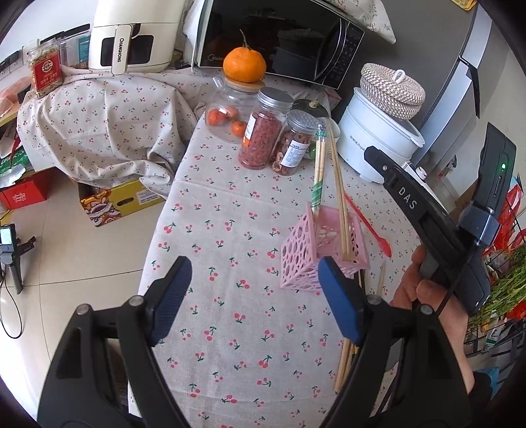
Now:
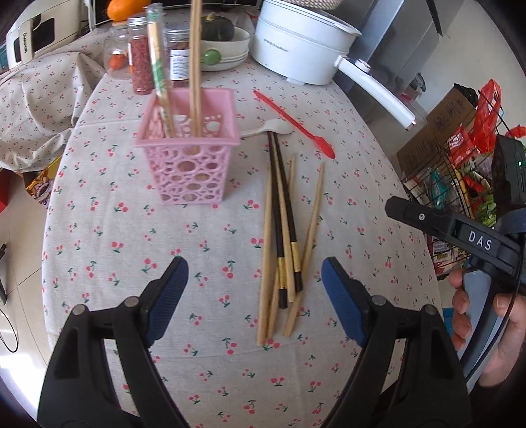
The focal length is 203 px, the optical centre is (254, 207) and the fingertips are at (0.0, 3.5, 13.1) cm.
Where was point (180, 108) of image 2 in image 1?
[324, 224]
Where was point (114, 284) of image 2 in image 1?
[234, 348]
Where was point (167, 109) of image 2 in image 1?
[317, 224]
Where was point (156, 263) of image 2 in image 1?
[274, 334]
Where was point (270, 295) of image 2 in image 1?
[346, 358]
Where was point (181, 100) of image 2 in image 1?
[325, 217]
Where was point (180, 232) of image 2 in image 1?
[293, 312]
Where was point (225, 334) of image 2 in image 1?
[315, 384]
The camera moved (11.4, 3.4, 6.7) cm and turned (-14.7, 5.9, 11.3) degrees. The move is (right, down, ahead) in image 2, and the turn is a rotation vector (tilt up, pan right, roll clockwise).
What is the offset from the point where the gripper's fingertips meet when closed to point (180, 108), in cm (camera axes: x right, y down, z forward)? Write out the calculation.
In image 1: (324, 224)
Lens distortion: too large to triangulate
Estimated depth ≈ 16.0 cm
Right of the camera ≈ -6.7 cm
Down from the camera ≈ -9.0 cm
Offset = (right, down, depth) - fingertips = (-6.7, -9.0, 16.0) - (0.0, 3.5, 13.1) = (-6.7, -12.5, 2.9) cm
If I closed now, would that point be between the fingertips? no
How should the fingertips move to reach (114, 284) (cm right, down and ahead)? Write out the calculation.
In image 1: (234, 348)
Lens distortion: too large to triangulate
Estimated depth ≈ 14.5 cm
Right of the camera ≈ -13.0 cm
Down from the camera ≈ 7.2 cm
Offset = (right, down, depth) - fingertips = (-13.0, 7.2, 14.5) - (0.0, 3.5, 13.1) = (-13.0, 3.7, 1.4) cm
If I closed now, would that point be between the fingertips? no
